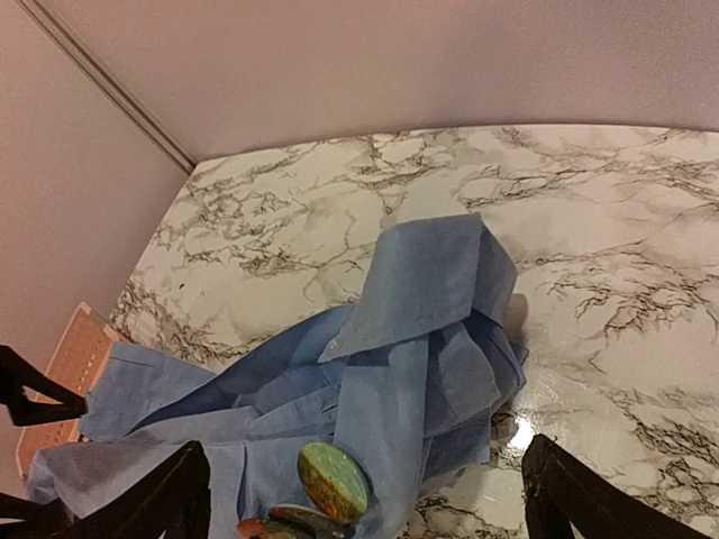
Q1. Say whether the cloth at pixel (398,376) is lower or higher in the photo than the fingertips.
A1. In the photo, the cloth at pixel (398,376) appears higher than the fingertips.

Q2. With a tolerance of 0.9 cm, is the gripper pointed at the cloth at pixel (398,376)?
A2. Nope.

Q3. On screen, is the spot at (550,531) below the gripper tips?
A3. Yep.

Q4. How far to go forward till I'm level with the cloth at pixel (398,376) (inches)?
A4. 2 in ahead.

